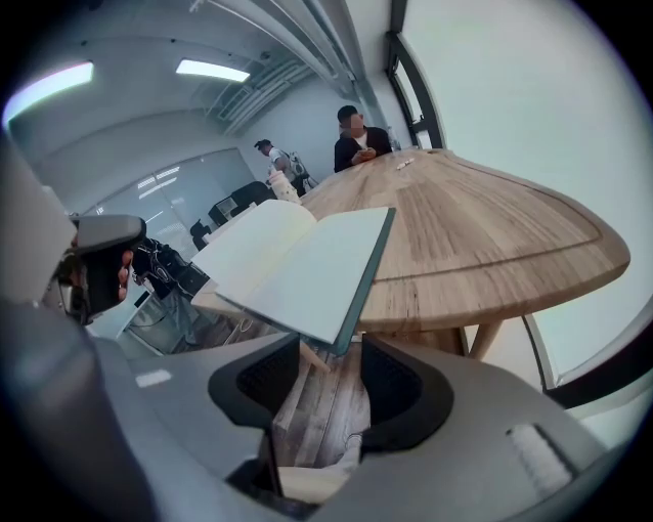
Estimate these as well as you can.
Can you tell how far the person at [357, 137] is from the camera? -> 43.6 in
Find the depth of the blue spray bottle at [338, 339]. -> No blue spray bottle visible
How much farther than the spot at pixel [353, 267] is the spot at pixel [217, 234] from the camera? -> 16.1 in
